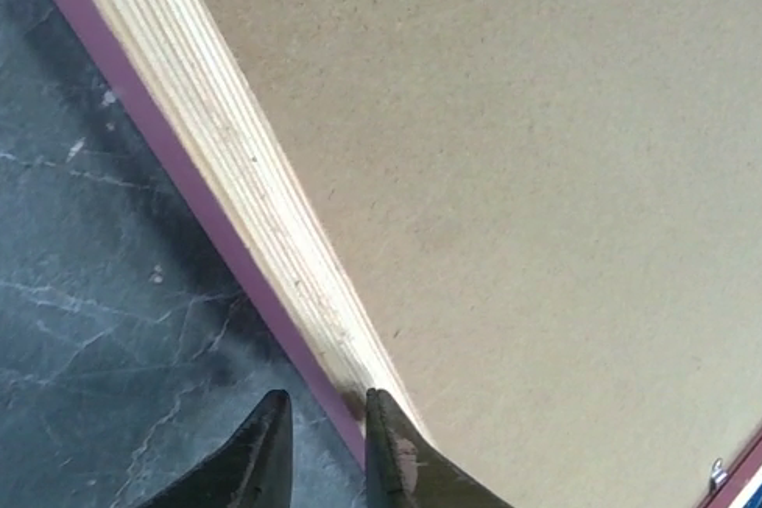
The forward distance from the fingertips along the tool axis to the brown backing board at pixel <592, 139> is 8.3 cm.
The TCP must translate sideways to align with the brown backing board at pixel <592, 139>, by 7.7 cm to the right.
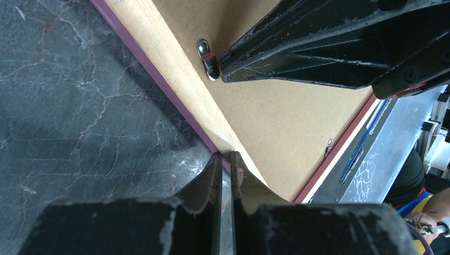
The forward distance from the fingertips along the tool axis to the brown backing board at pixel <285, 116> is 4.7 cm.
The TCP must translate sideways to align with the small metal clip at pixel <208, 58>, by 0.8 cm to the left.
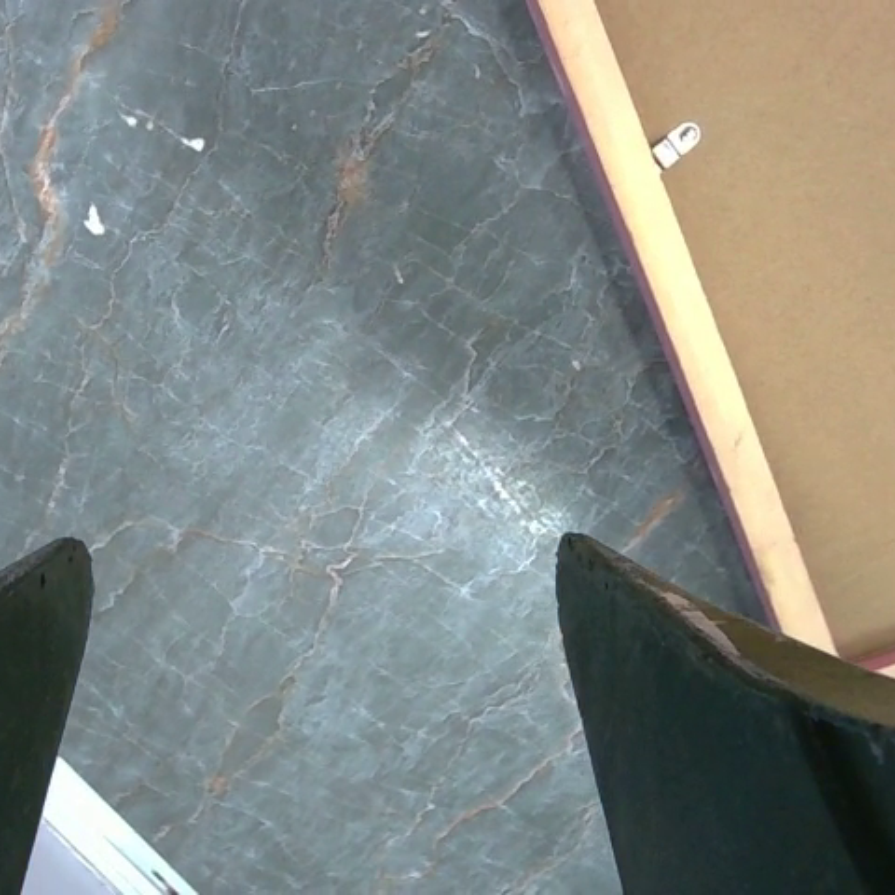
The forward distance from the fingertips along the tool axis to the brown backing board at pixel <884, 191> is 15.1 cm.
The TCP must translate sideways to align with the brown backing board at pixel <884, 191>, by 18.5 cm to the right.
